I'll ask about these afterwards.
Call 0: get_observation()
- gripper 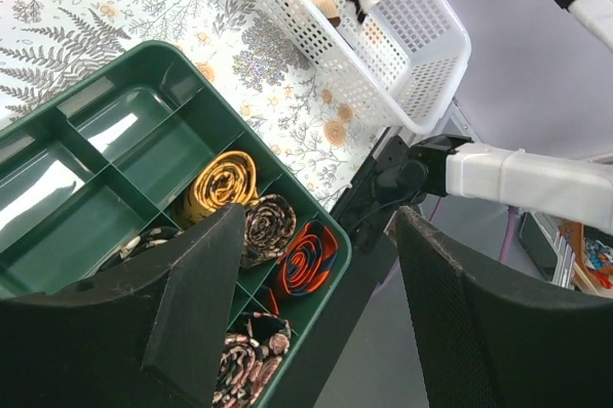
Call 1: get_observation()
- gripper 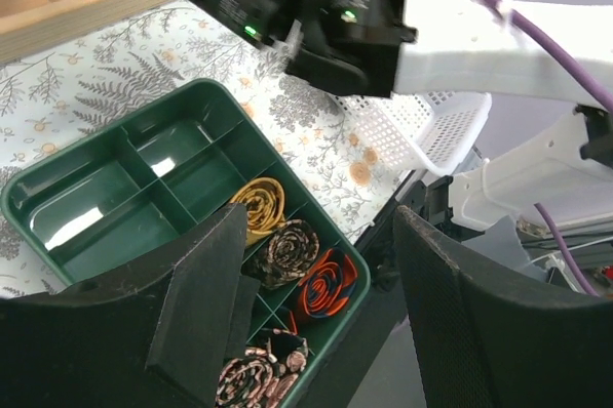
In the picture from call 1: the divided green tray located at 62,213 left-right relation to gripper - Left
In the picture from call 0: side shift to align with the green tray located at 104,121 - 219 millimetres to the left
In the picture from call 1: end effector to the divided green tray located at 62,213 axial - 131 millimetres
